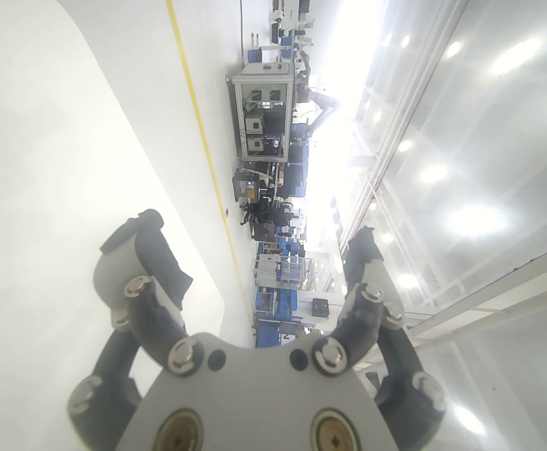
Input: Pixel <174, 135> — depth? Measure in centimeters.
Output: 149 centimeters
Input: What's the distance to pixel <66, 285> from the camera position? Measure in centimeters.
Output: 23 centimeters
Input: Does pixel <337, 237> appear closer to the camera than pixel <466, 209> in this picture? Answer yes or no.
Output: No
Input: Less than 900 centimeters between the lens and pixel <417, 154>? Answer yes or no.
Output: Yes
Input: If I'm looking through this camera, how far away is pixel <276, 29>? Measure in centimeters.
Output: 369 centimeters
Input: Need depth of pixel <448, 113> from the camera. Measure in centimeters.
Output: 378 centimeters
